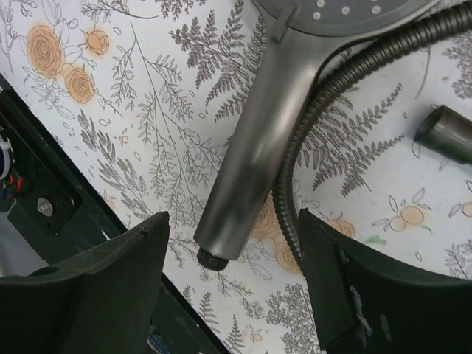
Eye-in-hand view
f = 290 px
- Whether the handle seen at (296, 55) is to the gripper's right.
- Yes.
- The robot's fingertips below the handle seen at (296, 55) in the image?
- Yes.
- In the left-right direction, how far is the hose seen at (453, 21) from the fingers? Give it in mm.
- It's 102 millimetres to the right.
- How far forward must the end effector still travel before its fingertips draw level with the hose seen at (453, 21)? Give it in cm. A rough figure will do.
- Approx. 6 centimetres.
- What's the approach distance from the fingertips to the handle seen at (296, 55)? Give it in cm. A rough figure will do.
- The handle seen at (296, 55): 6 centimetres.
